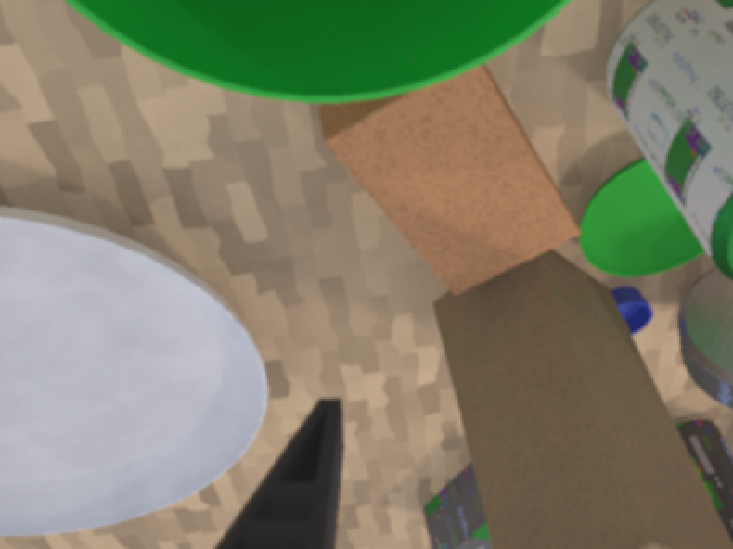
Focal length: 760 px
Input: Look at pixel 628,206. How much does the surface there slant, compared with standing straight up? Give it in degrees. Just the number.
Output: 90
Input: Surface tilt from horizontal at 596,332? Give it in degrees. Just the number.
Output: 90
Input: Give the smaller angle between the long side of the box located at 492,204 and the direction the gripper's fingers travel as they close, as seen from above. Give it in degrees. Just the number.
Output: 61
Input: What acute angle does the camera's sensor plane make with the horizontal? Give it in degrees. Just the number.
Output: 47
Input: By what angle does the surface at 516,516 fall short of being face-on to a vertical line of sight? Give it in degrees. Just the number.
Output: 90
